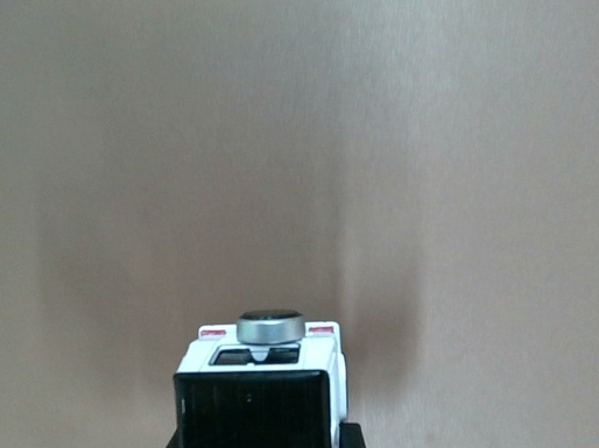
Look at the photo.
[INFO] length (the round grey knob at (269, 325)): 2 cm
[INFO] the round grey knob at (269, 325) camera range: 13 cm
